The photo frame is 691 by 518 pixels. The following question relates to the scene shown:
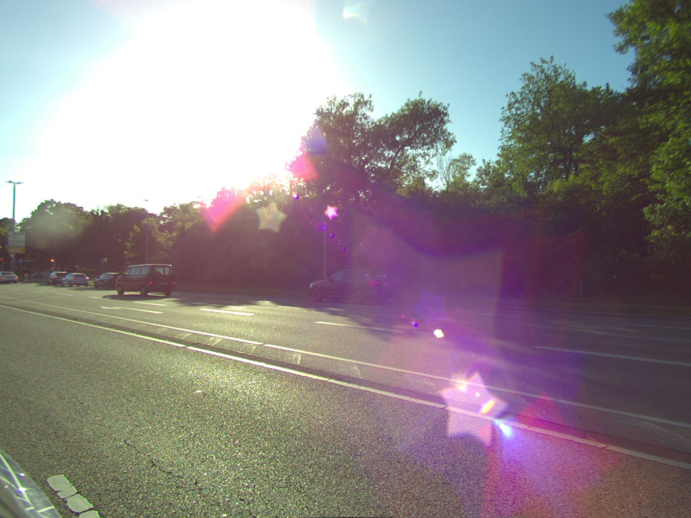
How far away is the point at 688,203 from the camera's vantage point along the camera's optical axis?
65.4ft

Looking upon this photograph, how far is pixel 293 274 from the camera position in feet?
119

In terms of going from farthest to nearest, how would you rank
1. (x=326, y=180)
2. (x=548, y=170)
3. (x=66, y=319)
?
1. (x=548, y=170)
2. (x=326, y=180)
3. (x=66, y=319)

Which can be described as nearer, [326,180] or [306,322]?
[306,322]

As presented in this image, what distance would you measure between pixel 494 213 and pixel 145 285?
72.8ft

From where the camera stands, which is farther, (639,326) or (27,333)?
(639,326)

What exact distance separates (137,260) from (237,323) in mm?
57809

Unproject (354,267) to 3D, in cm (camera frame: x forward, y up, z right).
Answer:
(3171, -62, 67)

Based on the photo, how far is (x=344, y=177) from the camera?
107 ft

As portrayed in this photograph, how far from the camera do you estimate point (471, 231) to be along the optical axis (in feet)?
82.1

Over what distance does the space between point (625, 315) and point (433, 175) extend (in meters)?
26.4

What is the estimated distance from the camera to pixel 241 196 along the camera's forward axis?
55029mm

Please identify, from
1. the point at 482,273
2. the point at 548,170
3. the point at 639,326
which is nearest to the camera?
the point at 639,326

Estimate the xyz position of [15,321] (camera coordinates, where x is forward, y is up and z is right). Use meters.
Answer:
(13.05, -1.82, -9.86)

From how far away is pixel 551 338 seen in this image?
943cm

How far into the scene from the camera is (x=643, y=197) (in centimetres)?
2366

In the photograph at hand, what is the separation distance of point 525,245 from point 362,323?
14.4 m

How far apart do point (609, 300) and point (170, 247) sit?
54488 millimetres

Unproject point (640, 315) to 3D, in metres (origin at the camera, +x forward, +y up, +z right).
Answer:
(15.16, -1.95, 10.50)

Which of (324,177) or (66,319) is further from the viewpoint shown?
(324,177)

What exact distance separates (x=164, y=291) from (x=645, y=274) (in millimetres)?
25639

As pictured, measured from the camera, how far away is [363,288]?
65.4 feet

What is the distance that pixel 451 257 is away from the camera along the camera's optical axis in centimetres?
2677
